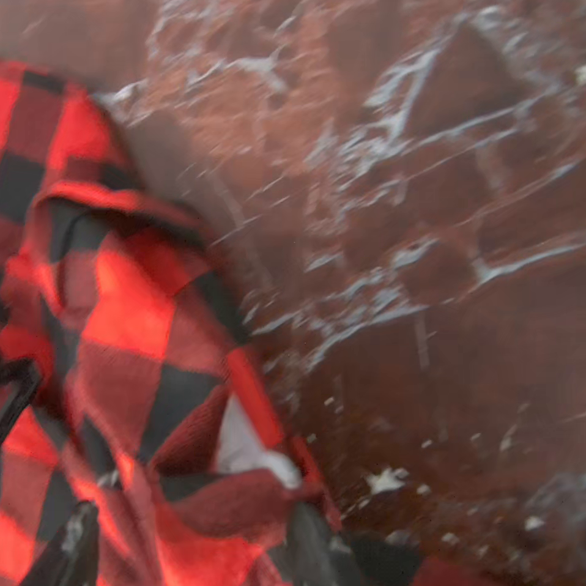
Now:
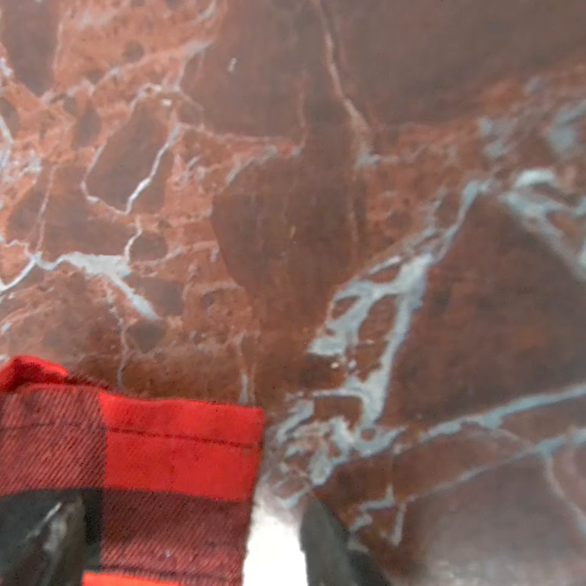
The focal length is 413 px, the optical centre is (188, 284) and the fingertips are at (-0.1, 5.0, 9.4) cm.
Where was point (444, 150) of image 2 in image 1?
out of view
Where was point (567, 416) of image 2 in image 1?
[492, 127]
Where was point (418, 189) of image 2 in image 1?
[433, 17]
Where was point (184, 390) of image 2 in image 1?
[293, 130]
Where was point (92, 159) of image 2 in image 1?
[263, 7]
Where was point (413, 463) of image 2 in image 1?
[413, 159]
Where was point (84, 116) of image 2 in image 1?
out of view
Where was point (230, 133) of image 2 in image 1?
out of view
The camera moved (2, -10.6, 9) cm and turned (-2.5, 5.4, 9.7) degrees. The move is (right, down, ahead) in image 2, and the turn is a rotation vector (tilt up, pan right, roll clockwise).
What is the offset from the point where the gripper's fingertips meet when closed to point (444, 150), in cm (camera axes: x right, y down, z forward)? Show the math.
Same point in image 1: out of view, so can't triangulate
Depth ≈ 8.1 cm
Right of the camera = (x − centre x) × depth / focal length = (444 − 188) × 8.1 / 413 = 5.0 cm
Down from the camera = (y − centre y) × depth / focal length = (150 − 284) × 8.1 / 413 = -2.6 cm
Offset = (right, down, depth) − fingertips = (5.0, -2.6, 8.1) − (-0.1, 5.0, 9.4) = (5.1, -7.6, -1.3) cm
Would closing now pinch that exact spot? no
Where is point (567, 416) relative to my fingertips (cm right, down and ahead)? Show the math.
Same point in image 1: (492, 127)
Lens distortion: small, but non-square pixels can throw off triangulation
Depth ≈ 7.9 cm
Right of the camera = (x − centre x) × depth / focal length = (567 − 188) × 7.9 / 413 = 7.2 cm
Down from the camera = (y − centre y) × depth / focal length = (416 − 284) × 7.9 / 413 = 2.5 cm
Offset = (right, down, depth) − fingertips = (7.2, 2.5, 7.9) − (-0.1, 5.0, 9.4) = (7.3, -2.5, -1.5) cm
Would closing now pinch that exact spot? no
